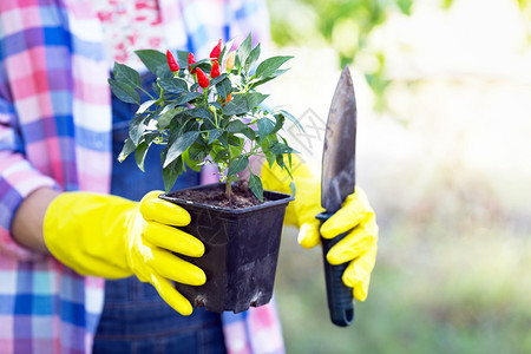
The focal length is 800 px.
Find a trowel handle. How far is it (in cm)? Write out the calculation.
Location: (336, 283)
Edge pixels: (323, 212), (343, 326)
Size in pixels = √((343 − 323)² + (326 − 212)²) = 116 px
Actual size ≈ 13.5 cm
Depth = focal length × actual size ÷ size in pixels = 800 × 13.5 ÷ 116 = 93.1 cm
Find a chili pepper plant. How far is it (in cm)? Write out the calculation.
Location: (205, 112)
Edge pixels: (111, 89), (300, 126)
Size in pixels = √((300 − 111)² + (126 − 89)²) = 193 px
Actual size ≈ 18.8 cm
Depth = focal length × actual size ÷ size in pixels = 800 × 18.8 ÷ 193 = 77.9 cm
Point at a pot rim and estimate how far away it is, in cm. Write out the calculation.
Location: (228, 210)
Edge pixels: (158, 196), (294, 200)
Size in pixels = √((294 − 158)² + (200 − 196)²) = 136 px
Actual size ≈ 13.8 cm
Depth = focal length × actual size ÷ size in pixels = 800 × 13.8 ÷ 136 = 81.2 cm
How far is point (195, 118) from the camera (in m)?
0.780
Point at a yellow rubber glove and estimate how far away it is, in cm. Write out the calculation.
Location: (125, 241)
Edge pixels: (46, 214), (205, 276)
Size in pixels = √((205 − 46)² + (276 − 214)²) = 171 px
Actual size ≈ 20.2 cm
Depth = focal length × actual size ÷ size in pixels = 800 × 20.2 ÷ 171 = 94.5 cm
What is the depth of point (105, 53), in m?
1.053
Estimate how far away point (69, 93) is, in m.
1.048
